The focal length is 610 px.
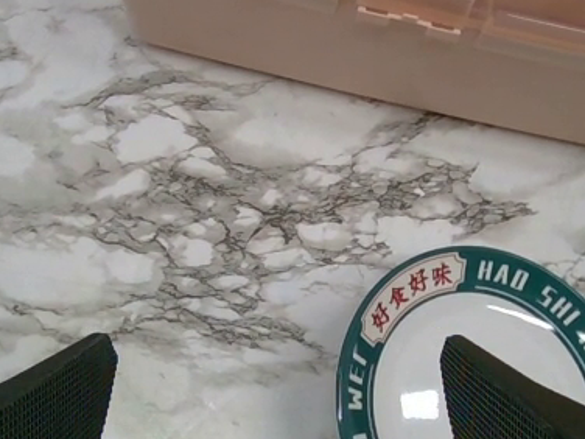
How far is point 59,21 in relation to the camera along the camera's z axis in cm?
50.2

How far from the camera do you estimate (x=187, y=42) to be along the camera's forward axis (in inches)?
18.82

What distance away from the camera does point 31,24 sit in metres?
0.497

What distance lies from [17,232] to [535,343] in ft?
1.141

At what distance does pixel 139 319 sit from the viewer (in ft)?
1.286

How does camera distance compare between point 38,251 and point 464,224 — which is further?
point 464,224

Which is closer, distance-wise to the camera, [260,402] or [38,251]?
[260,402]

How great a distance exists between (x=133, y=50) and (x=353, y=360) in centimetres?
31.1

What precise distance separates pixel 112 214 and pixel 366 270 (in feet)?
0.592

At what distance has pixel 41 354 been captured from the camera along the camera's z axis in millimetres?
375

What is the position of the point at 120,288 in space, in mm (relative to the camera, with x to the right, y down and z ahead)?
(-113, 46, 401)

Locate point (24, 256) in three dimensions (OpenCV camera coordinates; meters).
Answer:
(-0.178, 0.025, 0.404)

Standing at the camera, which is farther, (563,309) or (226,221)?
(226,221)

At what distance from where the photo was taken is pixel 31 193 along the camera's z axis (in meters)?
0.427

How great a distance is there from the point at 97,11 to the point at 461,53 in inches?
11.51

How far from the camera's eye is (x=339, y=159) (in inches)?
18.39

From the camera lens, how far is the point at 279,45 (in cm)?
45.6

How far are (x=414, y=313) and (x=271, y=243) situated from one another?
0.116 metres

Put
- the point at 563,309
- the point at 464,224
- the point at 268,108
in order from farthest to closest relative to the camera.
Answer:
the point at 268,108
the point at 464,224
the point at 563,309

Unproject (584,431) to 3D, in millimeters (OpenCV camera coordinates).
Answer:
(42, 30, 84)

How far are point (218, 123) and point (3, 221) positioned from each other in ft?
0.548

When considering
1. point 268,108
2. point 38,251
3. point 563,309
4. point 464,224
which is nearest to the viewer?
point 563,309

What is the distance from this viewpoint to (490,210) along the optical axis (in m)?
0.460
